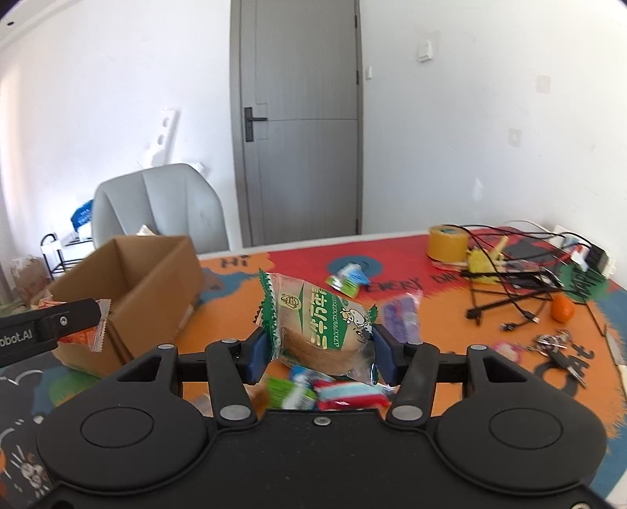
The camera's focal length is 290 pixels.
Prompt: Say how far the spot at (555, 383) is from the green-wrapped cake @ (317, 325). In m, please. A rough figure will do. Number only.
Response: 0.3

